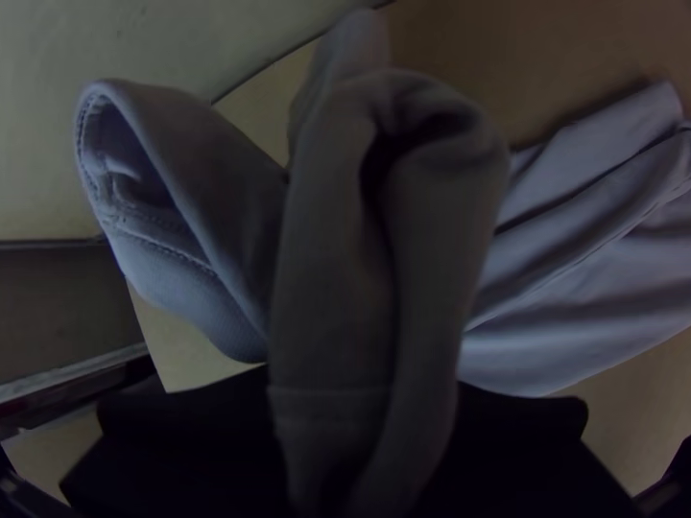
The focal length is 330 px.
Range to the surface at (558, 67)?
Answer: Approx. 20.3 cm
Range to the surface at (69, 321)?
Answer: Approx. 41.1 cm
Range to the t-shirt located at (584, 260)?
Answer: Approx. 19.9 cm
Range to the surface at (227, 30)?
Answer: Approx. 22.9 cm
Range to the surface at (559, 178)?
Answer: Approx. 19.9 cm
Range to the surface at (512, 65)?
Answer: Approx. 21.7 cm
